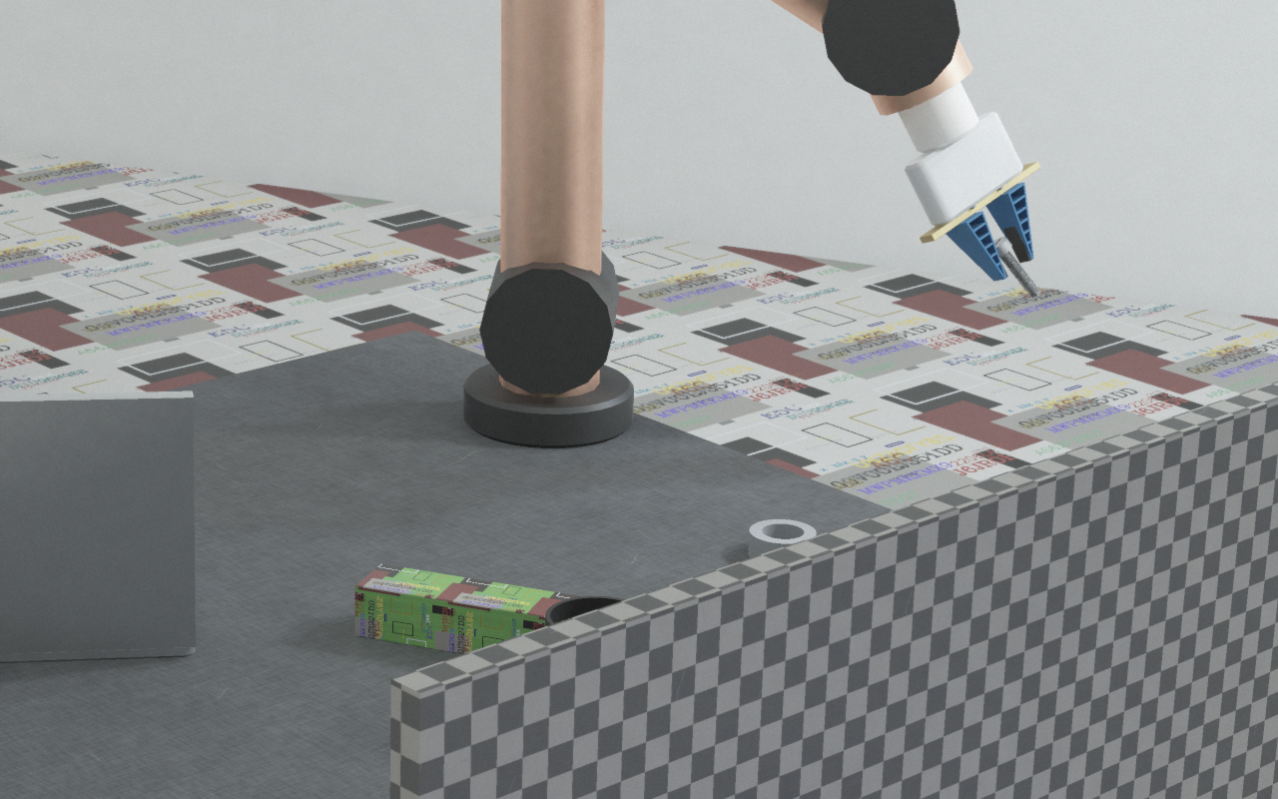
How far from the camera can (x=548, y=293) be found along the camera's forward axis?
2.535 m

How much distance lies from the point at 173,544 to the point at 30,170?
364.8 centimetres

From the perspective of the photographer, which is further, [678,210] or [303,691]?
[678,210]

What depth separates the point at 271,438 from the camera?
2.569 m

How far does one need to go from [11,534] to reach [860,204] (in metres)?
3.251

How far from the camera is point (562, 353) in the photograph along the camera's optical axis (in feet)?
8.368

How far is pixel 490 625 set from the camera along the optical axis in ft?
7.067

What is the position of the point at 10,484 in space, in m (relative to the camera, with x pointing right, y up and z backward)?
(-0.412, -0.056, -2.062)

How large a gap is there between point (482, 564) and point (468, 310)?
261.7 cm

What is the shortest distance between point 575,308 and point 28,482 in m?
0.603

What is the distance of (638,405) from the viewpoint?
4.516 m

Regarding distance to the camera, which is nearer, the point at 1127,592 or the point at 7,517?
the point at 1127,592

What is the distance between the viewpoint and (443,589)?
7.142 feet

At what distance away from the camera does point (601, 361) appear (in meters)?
2.552

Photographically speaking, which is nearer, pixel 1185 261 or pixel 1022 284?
pixel 1022 284

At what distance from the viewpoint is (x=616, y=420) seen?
258.8 centimetres

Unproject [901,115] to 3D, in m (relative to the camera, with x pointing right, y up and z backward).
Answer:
(0.211, 0.229, -2.539)

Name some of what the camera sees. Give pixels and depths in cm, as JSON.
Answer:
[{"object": "bolt", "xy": [1013, 266], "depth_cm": 257.1}]
